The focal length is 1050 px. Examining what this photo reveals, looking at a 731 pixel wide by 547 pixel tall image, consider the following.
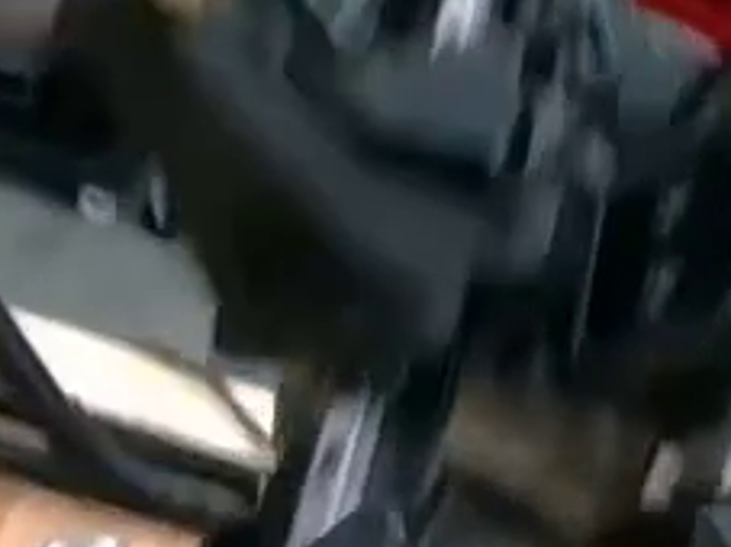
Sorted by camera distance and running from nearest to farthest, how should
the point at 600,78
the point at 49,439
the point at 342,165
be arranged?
the point at 342,165 → the point at 600,78 → the point at 49,439

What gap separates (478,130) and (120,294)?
2.52 metres

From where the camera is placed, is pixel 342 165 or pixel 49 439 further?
pixel 49 439

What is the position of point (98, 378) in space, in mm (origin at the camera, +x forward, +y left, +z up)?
(771, 194, -78)

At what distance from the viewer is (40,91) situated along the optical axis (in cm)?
286.2

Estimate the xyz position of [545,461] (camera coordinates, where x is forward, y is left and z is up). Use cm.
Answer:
(21.8, -3.9, -4.0)

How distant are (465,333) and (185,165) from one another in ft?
0.19

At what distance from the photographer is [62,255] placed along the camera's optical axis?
2707mm

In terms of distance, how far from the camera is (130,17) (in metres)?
0.17

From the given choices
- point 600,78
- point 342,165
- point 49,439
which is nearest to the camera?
point 342,165

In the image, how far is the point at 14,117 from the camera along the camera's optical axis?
2.89 m

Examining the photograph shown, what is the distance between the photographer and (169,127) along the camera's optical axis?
182 mm

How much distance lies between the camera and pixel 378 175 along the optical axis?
0.632 ft

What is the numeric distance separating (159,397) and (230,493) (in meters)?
0.12

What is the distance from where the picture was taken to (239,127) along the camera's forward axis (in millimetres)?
176

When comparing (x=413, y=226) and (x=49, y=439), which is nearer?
(x=413, y=226)

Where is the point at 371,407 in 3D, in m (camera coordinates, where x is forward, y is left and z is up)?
(0.198, -0.002, -0.026)

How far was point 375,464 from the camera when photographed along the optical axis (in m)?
0.20

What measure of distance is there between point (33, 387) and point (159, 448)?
4.23 inches

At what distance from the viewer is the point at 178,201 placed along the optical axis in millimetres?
193

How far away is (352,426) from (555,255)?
0.05 metres

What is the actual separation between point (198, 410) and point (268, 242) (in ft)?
2.00
